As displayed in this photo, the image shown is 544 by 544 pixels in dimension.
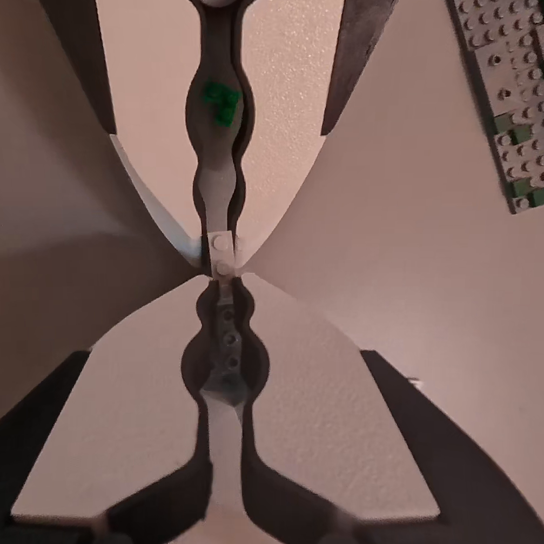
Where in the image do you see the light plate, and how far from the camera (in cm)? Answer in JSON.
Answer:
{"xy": [222, 255], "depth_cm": 14.4}

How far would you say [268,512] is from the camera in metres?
0.07

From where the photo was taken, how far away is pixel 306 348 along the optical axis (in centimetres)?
9.7

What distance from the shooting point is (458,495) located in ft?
0.22

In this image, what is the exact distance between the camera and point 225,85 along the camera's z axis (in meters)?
0.21

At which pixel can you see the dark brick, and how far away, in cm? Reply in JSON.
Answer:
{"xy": [226, 346], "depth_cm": 15.1}

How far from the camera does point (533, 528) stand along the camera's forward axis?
2.51 inches

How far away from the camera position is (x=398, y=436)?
0.08 meters

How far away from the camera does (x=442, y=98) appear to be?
231mm

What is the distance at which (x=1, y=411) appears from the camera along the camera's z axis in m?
0.18
